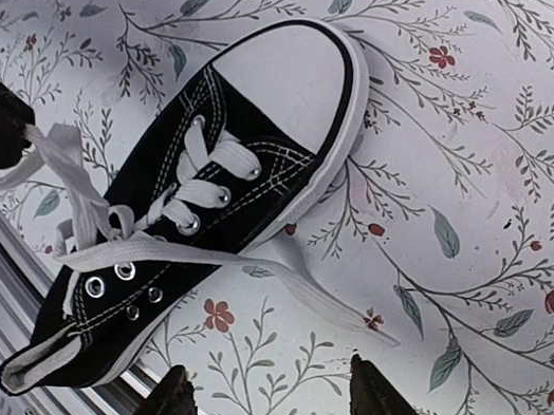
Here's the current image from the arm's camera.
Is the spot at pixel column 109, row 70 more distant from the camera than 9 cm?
yes

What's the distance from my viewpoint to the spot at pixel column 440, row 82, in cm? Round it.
17 cm

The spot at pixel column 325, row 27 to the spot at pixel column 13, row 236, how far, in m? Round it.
0.27 m

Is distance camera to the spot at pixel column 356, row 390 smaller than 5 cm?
no

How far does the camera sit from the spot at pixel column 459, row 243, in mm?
161 mm

